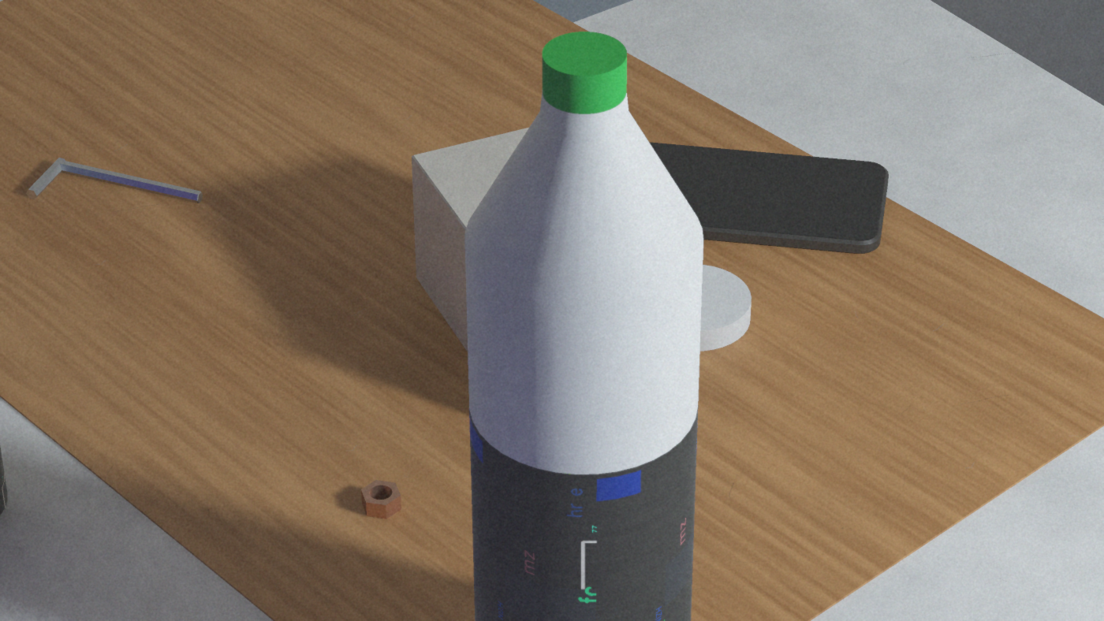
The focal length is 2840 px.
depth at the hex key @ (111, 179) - 4.9 feet
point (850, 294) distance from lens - 4.6 feet
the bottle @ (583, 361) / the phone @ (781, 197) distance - 1.5 feet
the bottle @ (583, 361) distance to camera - 3.4 feet
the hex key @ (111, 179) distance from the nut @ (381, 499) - 1.0 feet
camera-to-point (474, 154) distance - 4.5 feet
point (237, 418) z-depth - 4.4 feet
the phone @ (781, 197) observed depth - 4.8 feet
